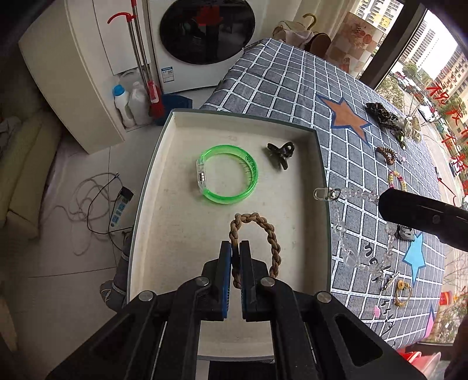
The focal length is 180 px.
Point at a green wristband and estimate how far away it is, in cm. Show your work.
Pixel: (220, 149)
Endpoints: (197, 176), (257, 172)
Apparent size = √((257 - 197)² + (176 - 172)²) = 60 px
Actual size ≈ 7.5 cm
Distance from the camera = focal length · actual size / apparent size = 180 · 7.5 / 60 = 22.5 cm
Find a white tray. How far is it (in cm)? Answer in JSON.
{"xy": [181, 229], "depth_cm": 19.9}
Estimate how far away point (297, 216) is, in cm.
21.8
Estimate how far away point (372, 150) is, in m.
0.292
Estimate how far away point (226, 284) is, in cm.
8.0
